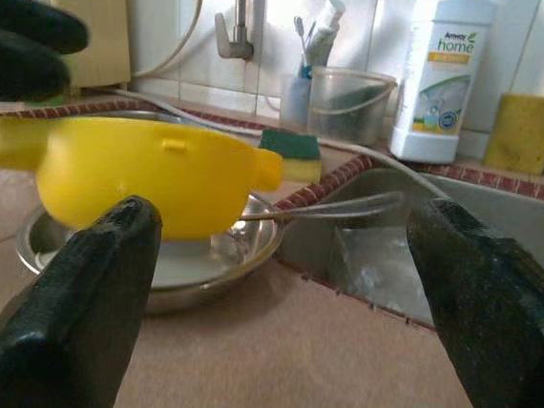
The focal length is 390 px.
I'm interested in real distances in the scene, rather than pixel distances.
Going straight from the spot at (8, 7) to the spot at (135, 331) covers 18 centimetres.
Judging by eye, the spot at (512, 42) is 48 centimetres from the camera.
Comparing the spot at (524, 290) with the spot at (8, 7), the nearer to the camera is the spot at (524, 290).
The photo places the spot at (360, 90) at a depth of 49 centimetres.
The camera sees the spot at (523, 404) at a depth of 6 centimetres.
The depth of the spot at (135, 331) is 8 centimetres.
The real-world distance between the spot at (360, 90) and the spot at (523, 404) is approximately 46 centimetres.
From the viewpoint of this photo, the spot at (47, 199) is 16 centimetres away.
